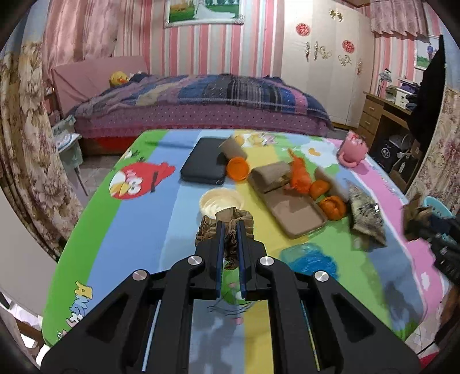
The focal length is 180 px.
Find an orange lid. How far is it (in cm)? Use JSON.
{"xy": [237, 169], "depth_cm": 31.3}
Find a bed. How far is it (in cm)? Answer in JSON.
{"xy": [201, 106], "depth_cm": 104.4}
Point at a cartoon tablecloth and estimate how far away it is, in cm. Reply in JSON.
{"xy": [138, 230], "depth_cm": 21.6}
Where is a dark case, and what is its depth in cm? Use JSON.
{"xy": [203, 164], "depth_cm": 32.3}
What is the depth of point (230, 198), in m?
0.26
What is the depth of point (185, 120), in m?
1.10
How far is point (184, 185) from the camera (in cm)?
29.8
